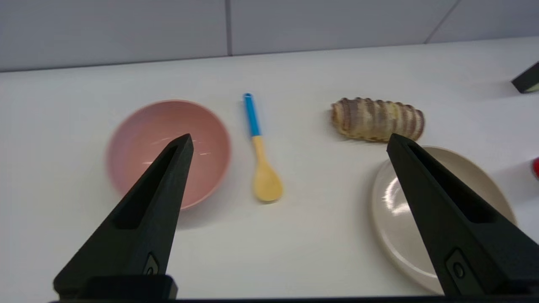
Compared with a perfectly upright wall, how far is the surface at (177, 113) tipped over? Approx. 21 degrees
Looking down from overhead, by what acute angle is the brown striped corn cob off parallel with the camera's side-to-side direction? Approx. 2 degrees
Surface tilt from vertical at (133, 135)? Approx. 28 degrees
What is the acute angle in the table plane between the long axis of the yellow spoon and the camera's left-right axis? Approx. 72 degrees
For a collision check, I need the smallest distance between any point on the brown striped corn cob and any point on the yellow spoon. Approx. 12 centimetres
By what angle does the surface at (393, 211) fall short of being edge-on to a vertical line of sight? Approx. 81 degrees
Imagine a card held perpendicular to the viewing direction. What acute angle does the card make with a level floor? Approx. 27 degrees
